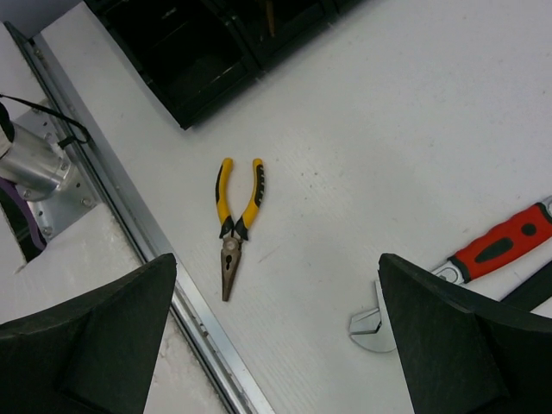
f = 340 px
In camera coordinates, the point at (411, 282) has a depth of 11.2 centimetres.
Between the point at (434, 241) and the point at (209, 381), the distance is 27.2 centimetres.
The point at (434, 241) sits 34.8 centimetres from the camera.
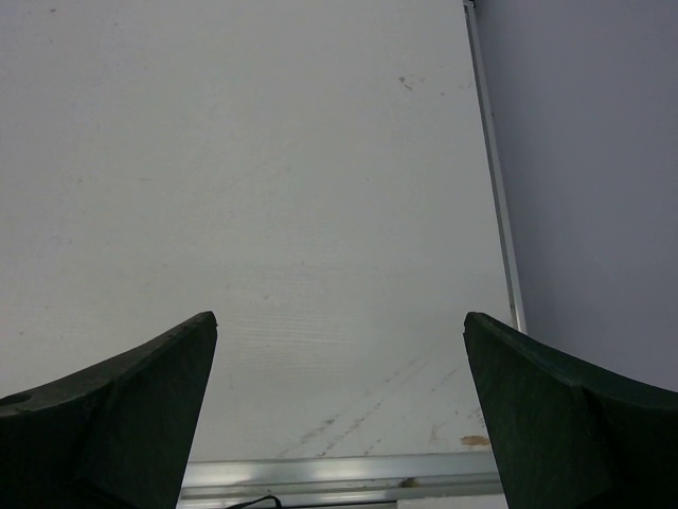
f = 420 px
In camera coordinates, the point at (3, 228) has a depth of 39.1 centimetres.
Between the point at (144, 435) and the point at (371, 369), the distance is 32.8 centimetres.
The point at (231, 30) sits 51.7 centimetres from the camera.
